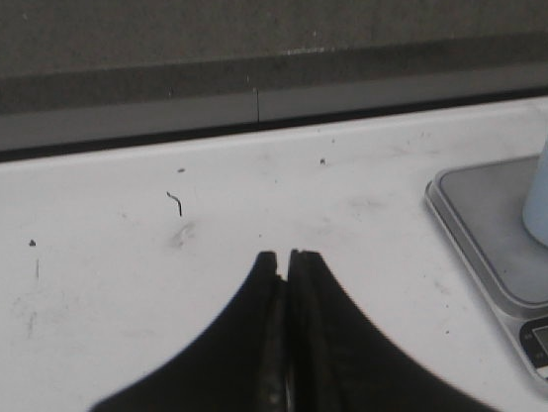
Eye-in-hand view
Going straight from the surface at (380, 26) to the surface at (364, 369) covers 49.4 cm.
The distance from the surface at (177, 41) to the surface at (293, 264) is 40.9 cm.
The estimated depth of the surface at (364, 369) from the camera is 7.1 cm.
